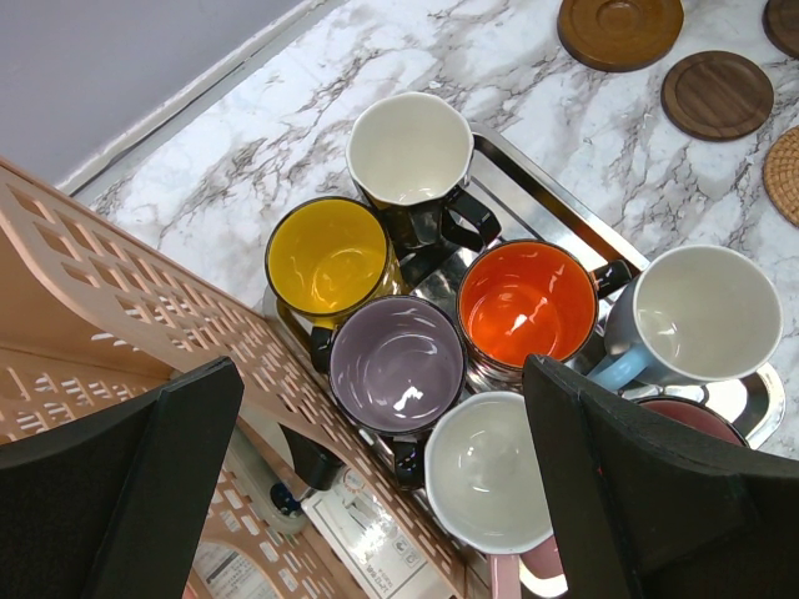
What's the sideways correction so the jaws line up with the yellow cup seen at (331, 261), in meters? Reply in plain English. Roughly 0.052 m to the left for the yellow cup seen at (331, 261).
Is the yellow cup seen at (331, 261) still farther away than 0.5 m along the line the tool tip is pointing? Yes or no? no
